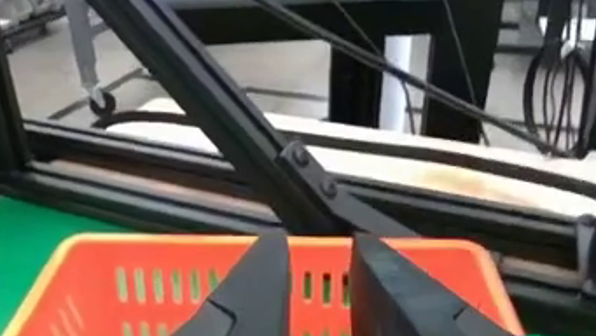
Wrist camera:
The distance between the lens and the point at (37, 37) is 322 centimetres.
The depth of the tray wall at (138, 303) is 21 centimetres.
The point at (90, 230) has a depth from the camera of 31 centimetres.
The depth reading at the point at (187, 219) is 29 centimetres.
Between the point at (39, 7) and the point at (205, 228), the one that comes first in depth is the point at (205, 228).
